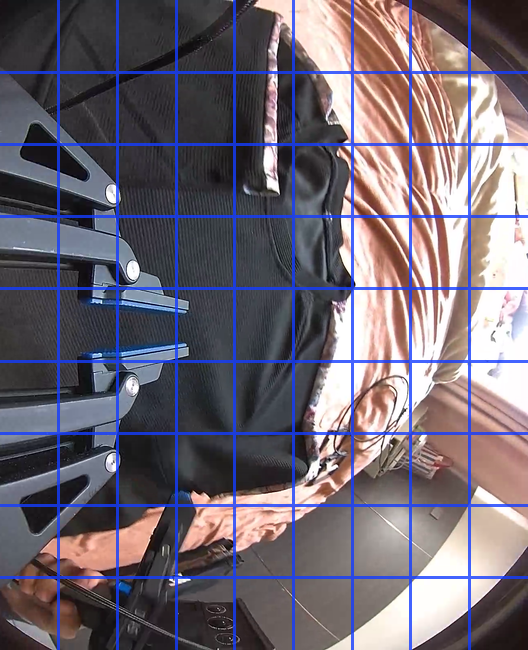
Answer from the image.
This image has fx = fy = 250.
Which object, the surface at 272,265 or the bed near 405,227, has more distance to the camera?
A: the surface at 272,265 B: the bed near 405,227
B

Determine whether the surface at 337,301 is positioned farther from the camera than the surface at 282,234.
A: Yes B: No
A

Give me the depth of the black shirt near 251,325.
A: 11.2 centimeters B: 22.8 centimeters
B

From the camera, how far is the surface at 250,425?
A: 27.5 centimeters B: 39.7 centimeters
A

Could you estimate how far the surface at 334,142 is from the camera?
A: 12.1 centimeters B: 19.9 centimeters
B

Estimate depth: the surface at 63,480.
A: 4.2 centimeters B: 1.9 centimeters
A

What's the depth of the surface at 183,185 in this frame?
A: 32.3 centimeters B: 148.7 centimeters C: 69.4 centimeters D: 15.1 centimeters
D

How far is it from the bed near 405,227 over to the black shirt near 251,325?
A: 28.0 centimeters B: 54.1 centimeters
A

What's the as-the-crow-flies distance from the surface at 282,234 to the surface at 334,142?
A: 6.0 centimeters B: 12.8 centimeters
B

